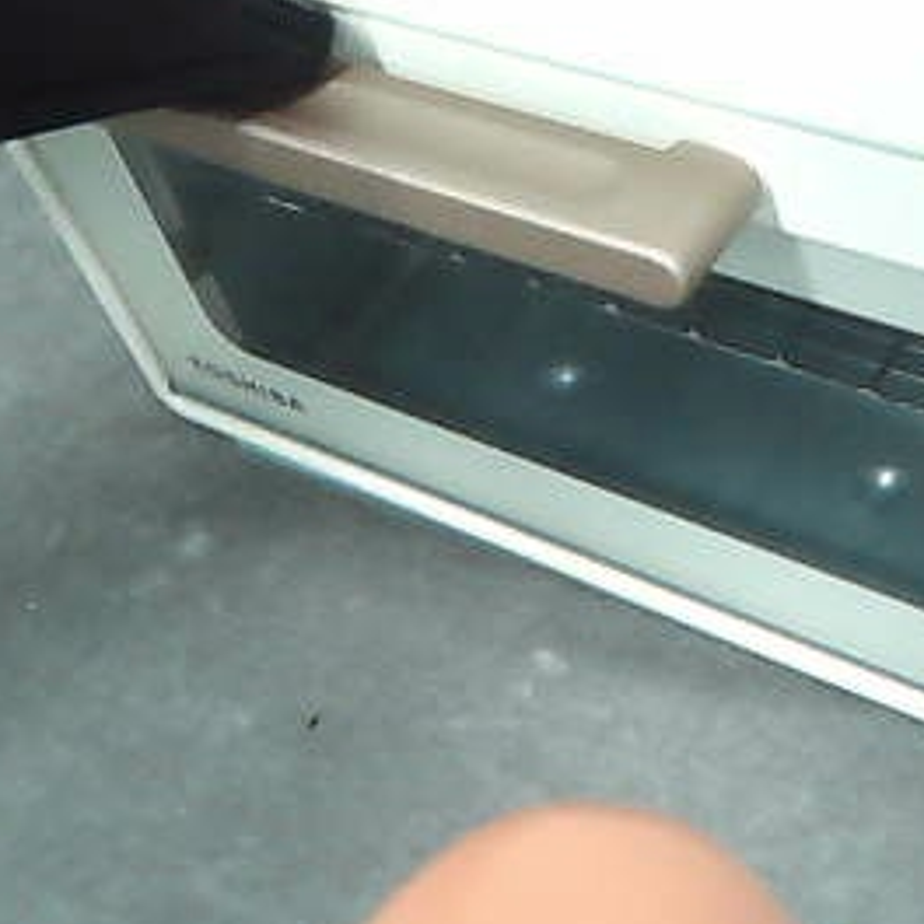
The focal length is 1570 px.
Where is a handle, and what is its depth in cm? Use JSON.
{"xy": [635, 222], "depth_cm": 25.1}
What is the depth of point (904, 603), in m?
0.350
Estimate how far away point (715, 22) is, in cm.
25.4
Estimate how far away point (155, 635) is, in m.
0.469
